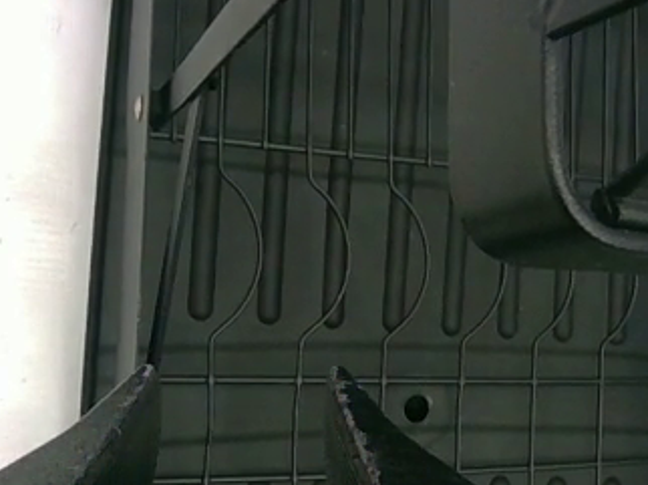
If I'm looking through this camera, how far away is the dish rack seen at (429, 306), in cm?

The dish rack seen at (429, 306) sits about 36 centimetres away.

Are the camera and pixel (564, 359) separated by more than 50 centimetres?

No.

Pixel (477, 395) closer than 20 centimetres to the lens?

No.

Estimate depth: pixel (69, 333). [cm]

Approximately 32 centimetres.

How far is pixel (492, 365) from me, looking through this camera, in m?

I'd estimate 0.37 metres.

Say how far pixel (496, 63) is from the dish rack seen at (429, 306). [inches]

That's roughly 11 inches.

